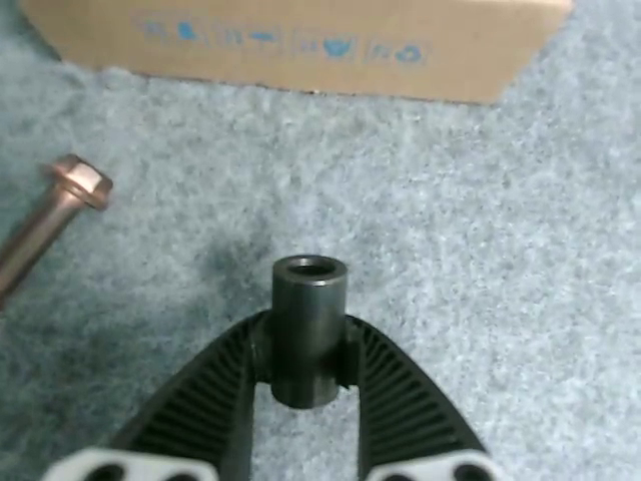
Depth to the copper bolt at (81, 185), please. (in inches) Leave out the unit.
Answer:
5.3
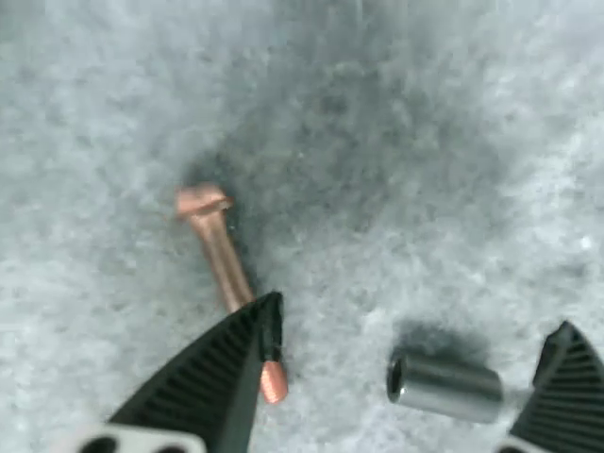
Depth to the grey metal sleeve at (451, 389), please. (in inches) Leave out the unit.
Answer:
5.5
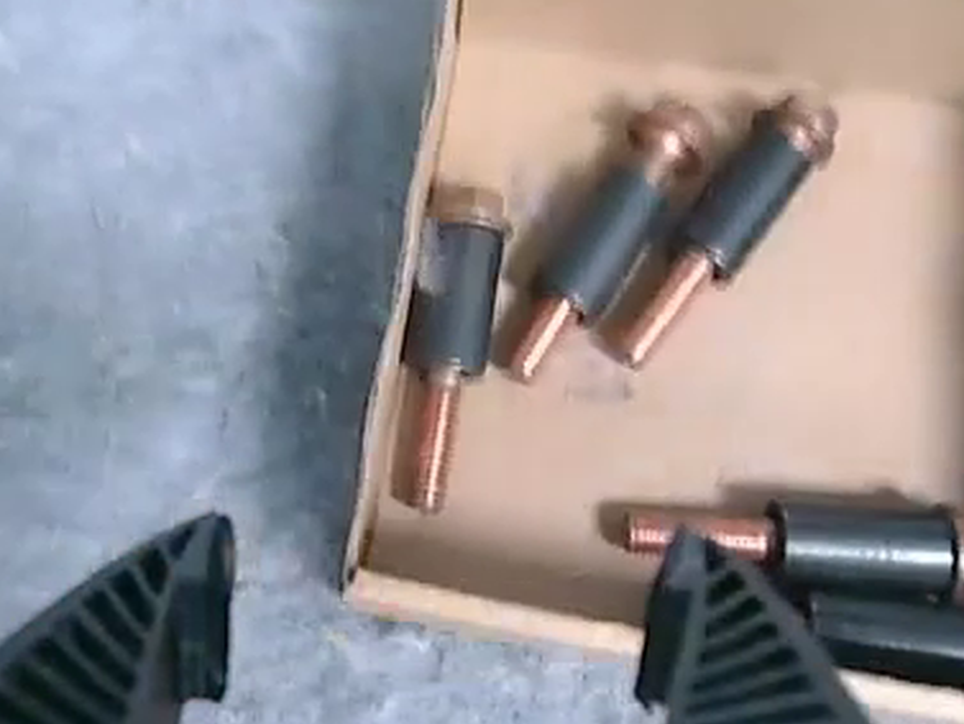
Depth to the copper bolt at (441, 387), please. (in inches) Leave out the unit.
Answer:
10.2
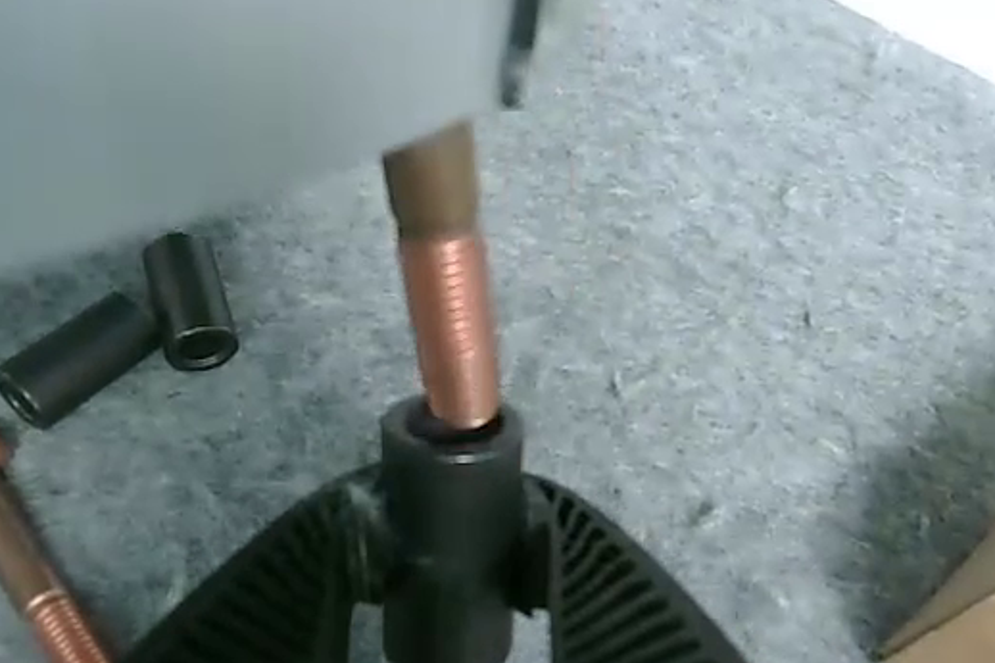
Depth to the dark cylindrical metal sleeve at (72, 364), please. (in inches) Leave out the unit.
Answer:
7.9
